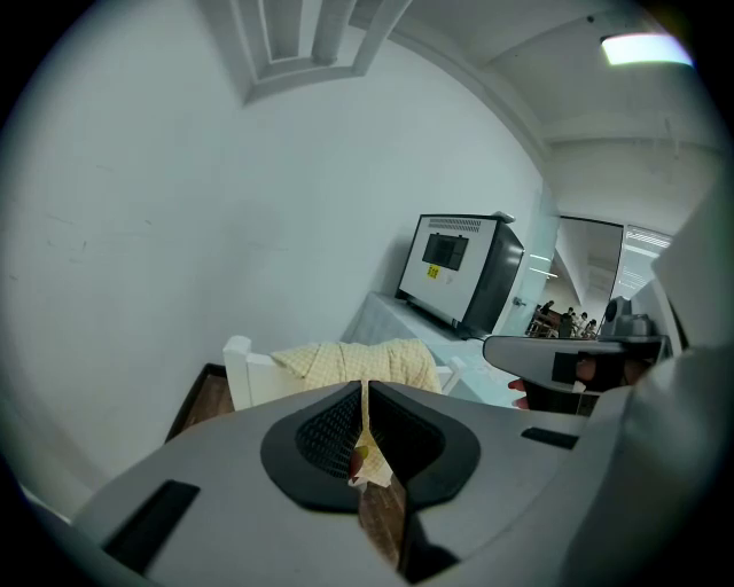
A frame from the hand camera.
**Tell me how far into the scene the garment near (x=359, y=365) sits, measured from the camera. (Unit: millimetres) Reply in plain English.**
From where the picture was taken, the garment near (x=359, y=365) is about 191 mm away.

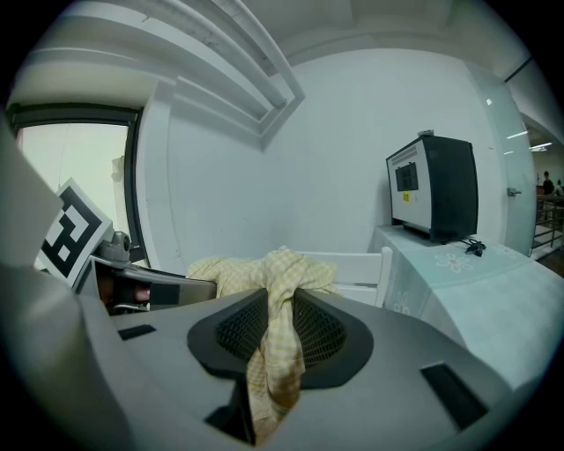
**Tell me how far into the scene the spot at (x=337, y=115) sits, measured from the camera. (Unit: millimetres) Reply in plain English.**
From where the picture was taken, the spot at (x=337, y=115) is about 884 mm away.

